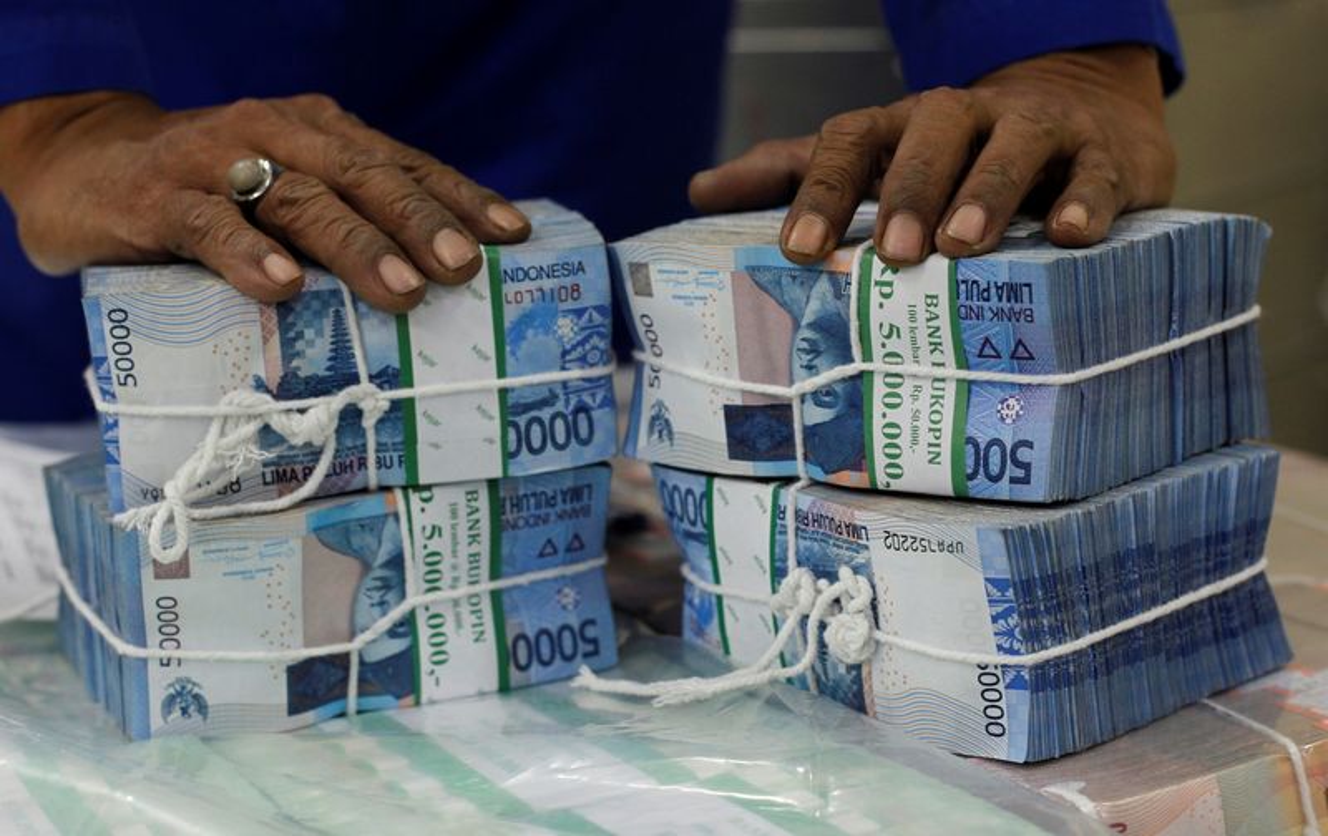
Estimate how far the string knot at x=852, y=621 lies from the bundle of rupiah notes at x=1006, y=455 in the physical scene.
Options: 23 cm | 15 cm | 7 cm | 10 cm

7 cm

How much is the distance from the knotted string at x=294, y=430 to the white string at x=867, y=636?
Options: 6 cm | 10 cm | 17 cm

17 cm

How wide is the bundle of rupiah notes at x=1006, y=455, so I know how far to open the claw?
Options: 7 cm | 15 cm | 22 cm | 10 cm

15 cm

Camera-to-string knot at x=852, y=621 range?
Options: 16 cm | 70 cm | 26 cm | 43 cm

70 cm

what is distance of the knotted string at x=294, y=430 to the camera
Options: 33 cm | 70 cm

70 cm

